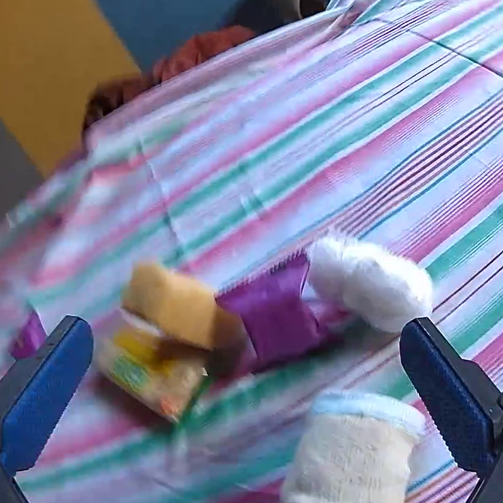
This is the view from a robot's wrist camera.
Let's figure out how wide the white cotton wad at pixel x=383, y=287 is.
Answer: 0.037 meters
